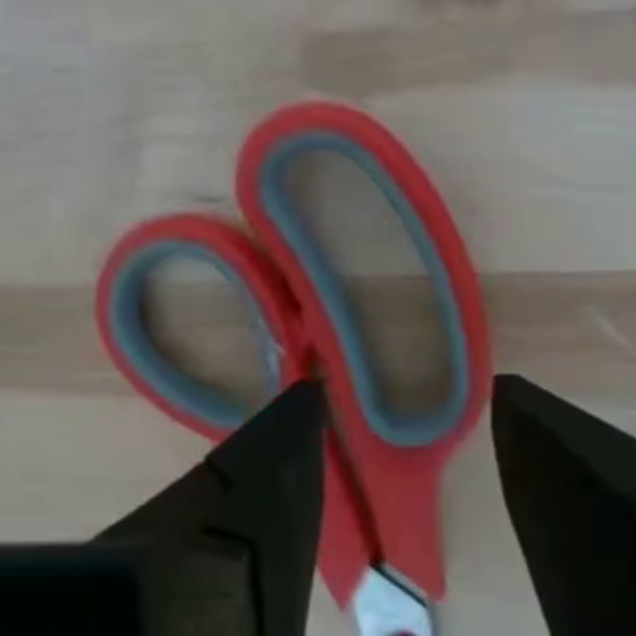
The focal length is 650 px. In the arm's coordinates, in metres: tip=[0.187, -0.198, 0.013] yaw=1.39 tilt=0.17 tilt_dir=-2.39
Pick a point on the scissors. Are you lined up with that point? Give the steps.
Scissors: pixel (320, 350)
Going straight down, the gripper lands at: (409, 350)
Offset right in the image ≈ -0.018 m
Offset up in the image ≈ 0.002 m
Image right, in the arm's axes = (cos(yaw), sin(yaw)) = (cos(1.39), sin(1.39)) = (0.180, 0.984)
Image up, in the arm's axes = (-sin(yaw), cos(yaw)) = (-0.984, 0.180)
Move = offset right × image right + offset up × image up = -0.018 × (0.180, 0.984) + 0.002 × (-0.984, 0.180) = (-0.005, -0.017) m
Target = tip + move = (0.187, -0.198) + (-0.005, -0.017) = (0.182, -0.215) m
Length of the move = √((-0.005)² + (-0.017)²) = 0.018 m
Lined up (within 0.02 m)? 0.018 < 0.02, so yes
